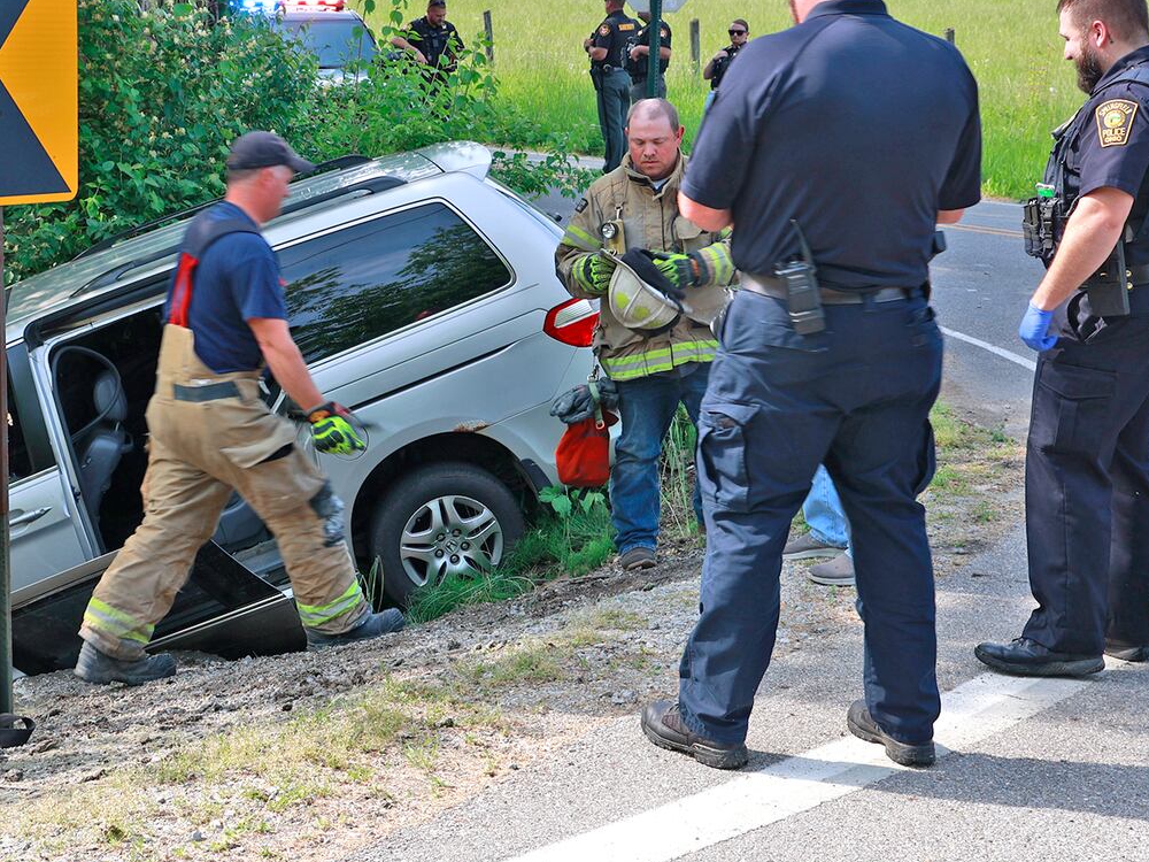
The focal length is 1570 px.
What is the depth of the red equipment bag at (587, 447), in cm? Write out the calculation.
Edge pixels: (587, 417), (587, 489)
True size ≈ 28.6 cm
Apparent size = 489 − 417 = 72 px
Depth = focal length × true size ÷ apparent size = 1570 × 28.6 ÷ 72 = 623.6 cm
